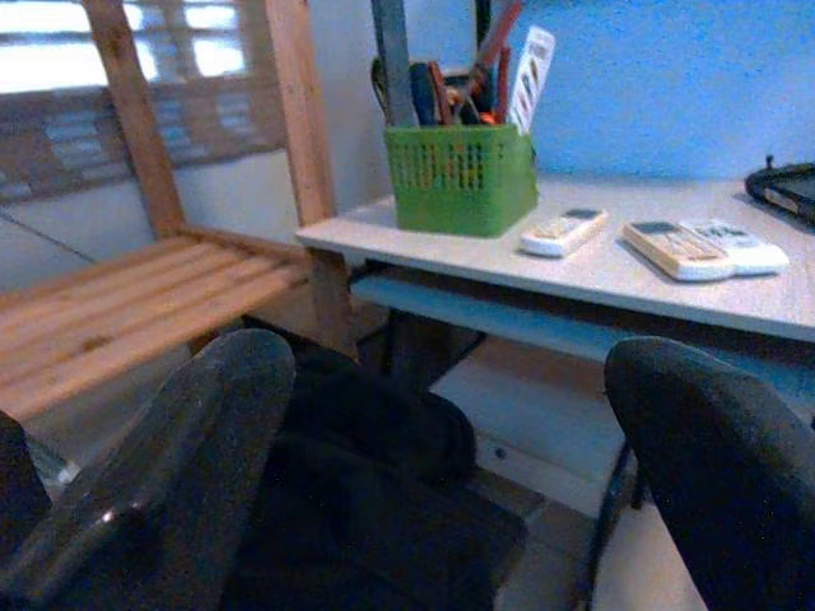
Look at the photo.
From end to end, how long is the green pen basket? Around 173 mm
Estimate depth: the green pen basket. Around 552 mm
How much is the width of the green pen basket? Around 116 mm
